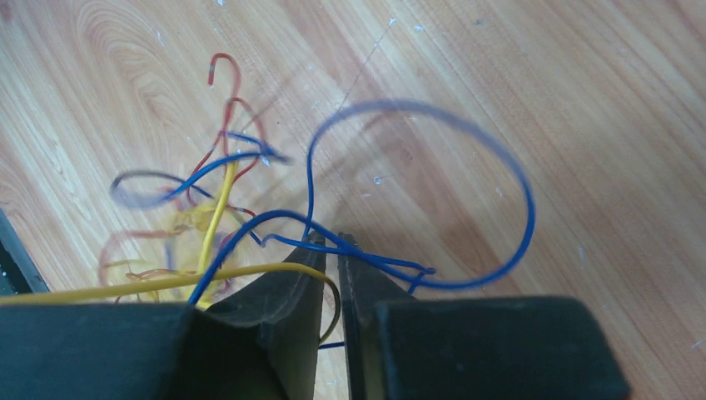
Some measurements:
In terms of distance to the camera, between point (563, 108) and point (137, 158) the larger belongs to point (137, 158).
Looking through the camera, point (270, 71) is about 5.9 in away.
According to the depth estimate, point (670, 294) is 4.4 in from the camera.
